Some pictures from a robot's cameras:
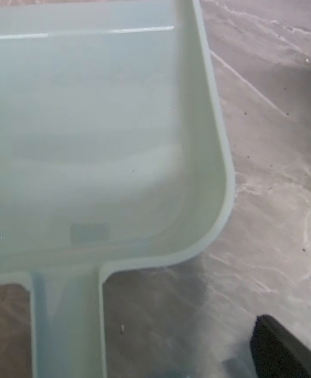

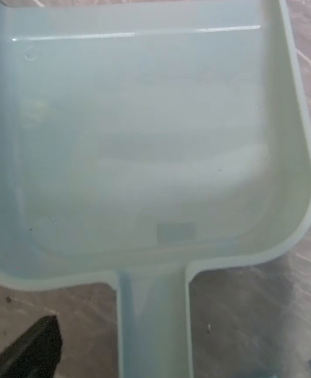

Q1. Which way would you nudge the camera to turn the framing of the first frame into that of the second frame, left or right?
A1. left

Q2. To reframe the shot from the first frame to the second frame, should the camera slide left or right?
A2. left

